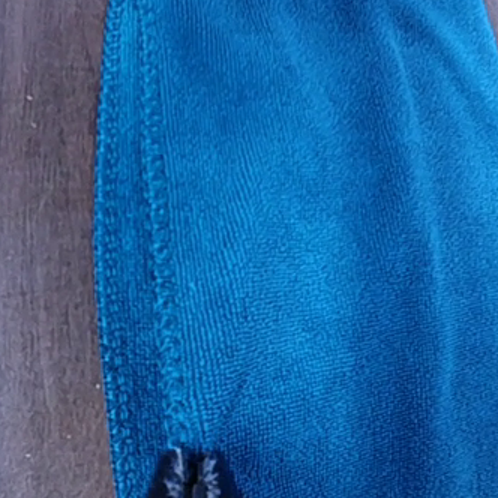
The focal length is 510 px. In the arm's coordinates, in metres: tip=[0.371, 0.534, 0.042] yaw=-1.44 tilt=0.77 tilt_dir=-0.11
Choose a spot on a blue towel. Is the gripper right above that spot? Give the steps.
Blue towel: at (330, 311)
Spot straight below the gripper: (173, 454)
Gap right in the picture ≈ 0.040 m
Gap up in the picture ≈ 0.035 m
Picture right, in the arm's axes = (cos(yaw), sin(yaw)) = (cos(-1.44), sin(-1.44)) = (0.130, -0.991)
Picture up, in the arm's axes = (-sin(yaw), cos(yaw)) = (0.991, 0.130)
Move = gap right × picture right + gap up × picture up = 0.040 × (0.130, -0.991) + 0.035 × (0.991, 0.130) = (0.040, -0.035) m
New position = tip + move = (0.371, 0.534) + (0.040, -0.035) = (0.411, 0.499) m
Length of the move = √(0.040² + (-0.035)²) = 0.053 m
Lined up (within 0.02 m)? 0.053 ≥ 0.02, so no
